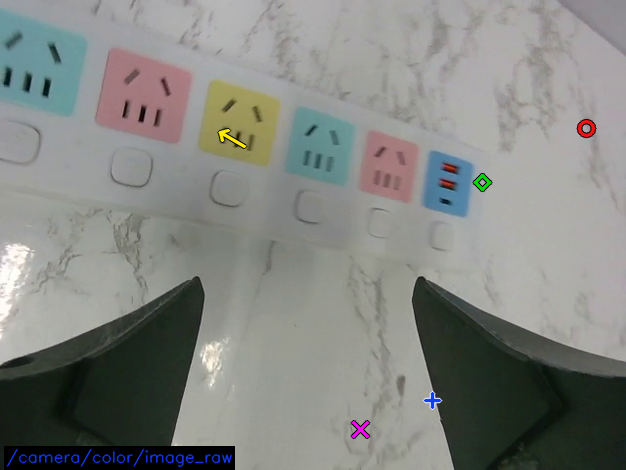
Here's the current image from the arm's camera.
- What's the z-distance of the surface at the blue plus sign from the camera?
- 26 centimetres.
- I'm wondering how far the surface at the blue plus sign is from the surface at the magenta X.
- 6 centimetres.
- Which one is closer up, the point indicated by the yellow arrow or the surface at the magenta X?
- The point indicated by the yellow arrow.
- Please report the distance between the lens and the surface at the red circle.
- 32 centimetres.
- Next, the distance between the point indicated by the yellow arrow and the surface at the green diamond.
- 16 centimetres.
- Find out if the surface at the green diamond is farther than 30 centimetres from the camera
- No.
